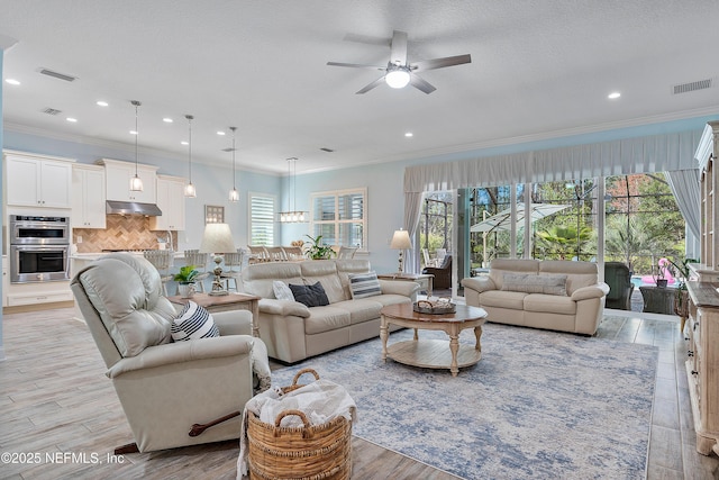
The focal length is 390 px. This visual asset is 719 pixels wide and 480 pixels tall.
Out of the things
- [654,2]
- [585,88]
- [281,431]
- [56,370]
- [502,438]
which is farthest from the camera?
[585,88]

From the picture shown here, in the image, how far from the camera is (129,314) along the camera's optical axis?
6.86 ft

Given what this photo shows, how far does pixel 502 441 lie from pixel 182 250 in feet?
25.2

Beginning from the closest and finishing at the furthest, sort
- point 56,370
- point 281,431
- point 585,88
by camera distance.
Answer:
1. point 281,431
2. point 56,370
3. point 585,88

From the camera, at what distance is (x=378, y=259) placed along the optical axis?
28.0ft

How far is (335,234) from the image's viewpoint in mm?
9453

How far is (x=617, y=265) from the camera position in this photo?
586cm

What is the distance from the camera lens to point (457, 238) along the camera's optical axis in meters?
7.49

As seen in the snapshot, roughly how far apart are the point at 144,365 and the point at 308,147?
6042 mm

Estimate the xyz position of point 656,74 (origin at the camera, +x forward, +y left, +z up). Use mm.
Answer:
(4055, -3100, 1723)

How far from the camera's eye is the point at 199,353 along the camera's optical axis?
211 cm

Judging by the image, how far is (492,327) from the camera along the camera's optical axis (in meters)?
5.21

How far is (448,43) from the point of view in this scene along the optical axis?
11.4 feet

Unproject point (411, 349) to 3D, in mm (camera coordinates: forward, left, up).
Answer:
(3928, -528, -1101)

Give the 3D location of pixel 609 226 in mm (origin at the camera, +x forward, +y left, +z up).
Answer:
(5988, -3851, 208)

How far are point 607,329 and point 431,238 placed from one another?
11.9 feet

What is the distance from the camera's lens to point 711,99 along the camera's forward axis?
475cm

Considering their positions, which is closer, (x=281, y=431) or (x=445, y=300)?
(x=281, y=431)

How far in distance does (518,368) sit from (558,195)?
12.6ft

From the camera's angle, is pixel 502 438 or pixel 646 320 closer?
pixel 502 438

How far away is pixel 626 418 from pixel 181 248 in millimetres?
8090

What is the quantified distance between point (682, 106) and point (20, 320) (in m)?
9.44
